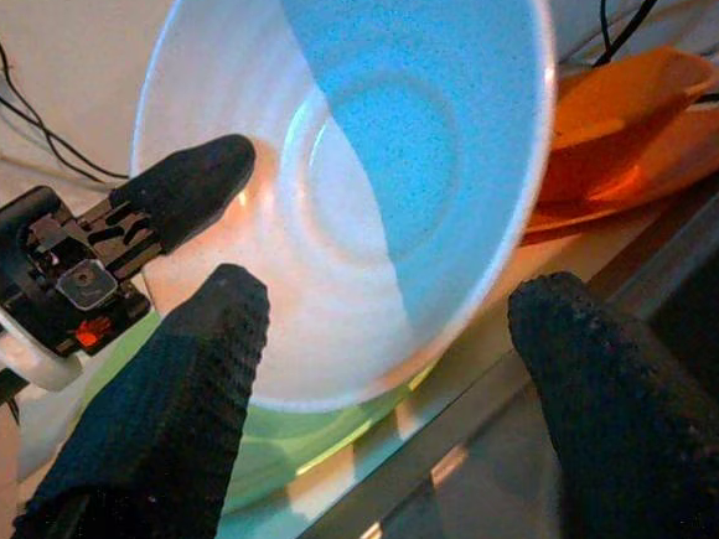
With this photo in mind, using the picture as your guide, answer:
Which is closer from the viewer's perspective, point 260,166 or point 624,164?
point 260,166

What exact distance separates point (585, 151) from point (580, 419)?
0.745 feet

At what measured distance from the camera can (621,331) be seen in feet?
0.239

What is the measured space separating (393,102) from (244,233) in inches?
3.33

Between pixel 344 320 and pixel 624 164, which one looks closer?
pixel 344 320

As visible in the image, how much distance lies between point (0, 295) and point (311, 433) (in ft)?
0.400

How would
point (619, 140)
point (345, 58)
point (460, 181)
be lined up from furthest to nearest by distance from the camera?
point (619, 140), point (345, 58), point (460, 181)

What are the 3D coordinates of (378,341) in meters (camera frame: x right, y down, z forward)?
(0.006, 0.024, 0.166)

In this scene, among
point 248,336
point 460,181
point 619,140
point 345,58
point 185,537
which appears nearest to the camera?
point 185,537

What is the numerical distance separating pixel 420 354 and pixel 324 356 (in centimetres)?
5.0

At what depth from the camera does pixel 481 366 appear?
20.7 cm

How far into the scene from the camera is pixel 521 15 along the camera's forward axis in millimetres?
118

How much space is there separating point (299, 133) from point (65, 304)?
0.374 feet

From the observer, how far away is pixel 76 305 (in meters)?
0.170

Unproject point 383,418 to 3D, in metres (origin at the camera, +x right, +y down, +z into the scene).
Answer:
(0.009, 0.059, 0.198)

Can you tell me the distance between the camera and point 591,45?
43.1cm

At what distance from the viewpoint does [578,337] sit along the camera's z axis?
3.07 inches

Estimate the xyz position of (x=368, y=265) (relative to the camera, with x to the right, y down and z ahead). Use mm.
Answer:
(3, -2, 194)

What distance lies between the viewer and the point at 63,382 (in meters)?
0.172

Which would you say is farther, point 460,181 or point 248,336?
point 460,181

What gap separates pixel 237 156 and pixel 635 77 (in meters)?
0.303

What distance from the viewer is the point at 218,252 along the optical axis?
8.37 inches

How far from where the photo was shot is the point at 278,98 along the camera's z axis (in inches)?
8.40
